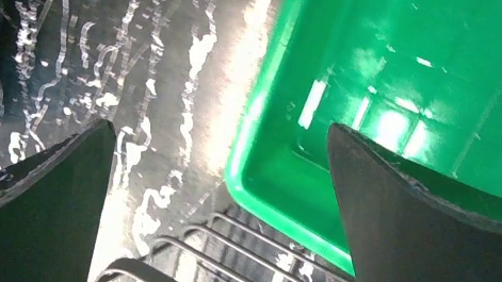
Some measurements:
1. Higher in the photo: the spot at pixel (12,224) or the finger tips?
the finger tips
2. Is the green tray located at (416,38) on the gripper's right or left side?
right
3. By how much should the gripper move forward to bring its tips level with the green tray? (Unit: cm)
7.8 centimetres
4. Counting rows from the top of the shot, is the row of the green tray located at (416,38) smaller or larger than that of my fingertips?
smaller
